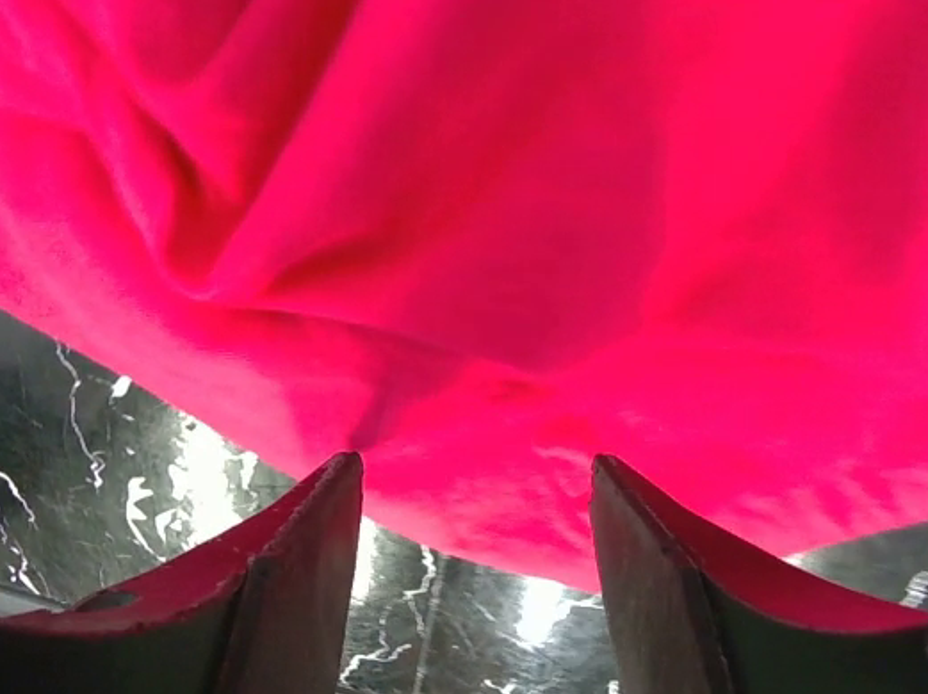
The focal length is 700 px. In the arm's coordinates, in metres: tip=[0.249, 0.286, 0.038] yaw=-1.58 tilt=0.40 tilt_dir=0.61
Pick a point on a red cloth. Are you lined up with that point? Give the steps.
Red cloth: pixel (480, 217)
Spot straight below the gripper: (486, 436)
Gap right in the image ≈ 0.001 m
Gap up in the image ≈ 0.055 m
Image right, in the arm's axes = (cos(yaw), sin(yaw)) = (cos(-1.58), sin(-1.58)) = (-0.009, -1.000)
Image up, in the arm's axes = (-sin(yaw), cos(yaw)) = (1.000, -0.009)
Move = gap right × image right + gap up × image up = 0.001 × (-0.009, -1.000) + 0.055 × (1.000, -0.009) = (0.055, -0.001) m
New position = tip + move = (0.249, 0.286) + (0.055, -0.001) = (0.304, 0.285) m
Distance to move = √(0.055² + (-0.001)²) = 0.055 m
Lined up (within 0.02 m)? 0.055 ≥ 0.02, so no
